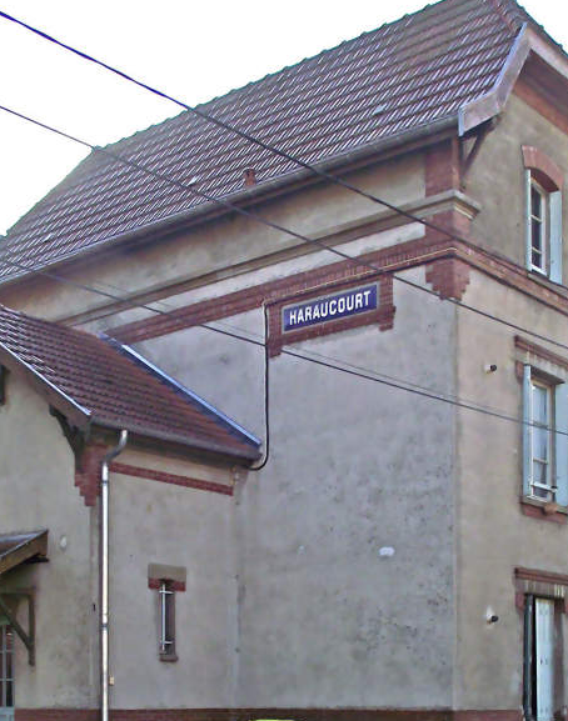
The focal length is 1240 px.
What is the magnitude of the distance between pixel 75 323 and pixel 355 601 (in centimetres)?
820

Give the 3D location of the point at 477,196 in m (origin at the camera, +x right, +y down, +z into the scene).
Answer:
(2.78, -2.35, 17.97)

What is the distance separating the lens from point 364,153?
58.9 ft

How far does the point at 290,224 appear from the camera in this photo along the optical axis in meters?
19.2

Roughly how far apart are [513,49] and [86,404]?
7.94 metres

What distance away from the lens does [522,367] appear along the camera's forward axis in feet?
60.8

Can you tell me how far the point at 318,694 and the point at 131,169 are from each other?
1144cm

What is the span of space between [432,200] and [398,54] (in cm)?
437

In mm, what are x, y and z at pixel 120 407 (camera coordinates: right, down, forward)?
(-2345, 682, 17746)

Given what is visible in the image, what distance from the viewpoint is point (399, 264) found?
702 inches

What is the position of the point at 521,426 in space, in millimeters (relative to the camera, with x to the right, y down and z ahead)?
(3485, 976, 18257)

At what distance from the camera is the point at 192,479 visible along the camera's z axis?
60.0 feet

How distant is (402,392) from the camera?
17543mm

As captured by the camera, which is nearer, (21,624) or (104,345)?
(21,624)

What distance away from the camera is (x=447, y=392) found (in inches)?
670

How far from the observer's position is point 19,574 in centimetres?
1730

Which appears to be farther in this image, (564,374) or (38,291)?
(38,291)

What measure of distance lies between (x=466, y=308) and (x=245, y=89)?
361 inches

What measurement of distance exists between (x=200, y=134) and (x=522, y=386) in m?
8.77

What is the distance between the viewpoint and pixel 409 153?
1787cm

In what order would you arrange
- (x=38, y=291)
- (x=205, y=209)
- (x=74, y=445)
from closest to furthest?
1. (x=74, y=445)
2. (x=205, y=209)
3. (x=38, y=291)

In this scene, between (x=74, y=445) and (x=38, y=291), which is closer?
(x=74, y=445)

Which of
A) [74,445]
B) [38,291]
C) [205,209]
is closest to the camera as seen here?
[74,445]
